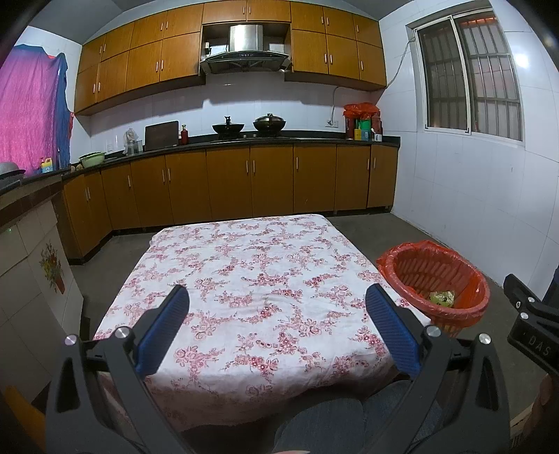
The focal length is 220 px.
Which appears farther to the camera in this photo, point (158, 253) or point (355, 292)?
point (158, 253)

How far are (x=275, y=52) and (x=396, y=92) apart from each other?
133.1 cm

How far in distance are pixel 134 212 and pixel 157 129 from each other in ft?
3.156

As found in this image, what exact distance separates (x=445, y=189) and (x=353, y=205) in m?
0.969

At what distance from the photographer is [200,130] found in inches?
81.24

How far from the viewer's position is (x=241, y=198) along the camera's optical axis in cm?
188.9

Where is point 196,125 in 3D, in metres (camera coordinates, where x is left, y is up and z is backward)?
(0.894, 1.123, -2.034)

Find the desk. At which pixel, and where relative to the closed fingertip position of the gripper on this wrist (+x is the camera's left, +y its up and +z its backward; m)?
(245, 279), offset (0.066, -0.066, -0.279)

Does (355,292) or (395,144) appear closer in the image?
(355,292)

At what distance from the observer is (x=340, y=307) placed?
324 millimetres

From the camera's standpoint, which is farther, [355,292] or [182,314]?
[355,292]

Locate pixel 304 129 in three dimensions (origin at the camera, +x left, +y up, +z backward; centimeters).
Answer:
(-29.4, 113.1, -225.2)

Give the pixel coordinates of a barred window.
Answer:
(468, 77)

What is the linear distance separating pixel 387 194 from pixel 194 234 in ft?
6.974

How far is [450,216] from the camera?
1375mm

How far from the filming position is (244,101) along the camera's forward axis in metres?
2.027

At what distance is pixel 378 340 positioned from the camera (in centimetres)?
25.3

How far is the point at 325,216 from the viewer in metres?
2.139

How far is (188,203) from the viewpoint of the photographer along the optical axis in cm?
181.5

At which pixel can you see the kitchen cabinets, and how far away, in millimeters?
[227,182], 1810 millimeters

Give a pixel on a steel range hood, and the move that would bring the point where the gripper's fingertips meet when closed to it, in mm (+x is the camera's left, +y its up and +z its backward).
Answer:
(245, 49), offset (328, 1783, -1405)
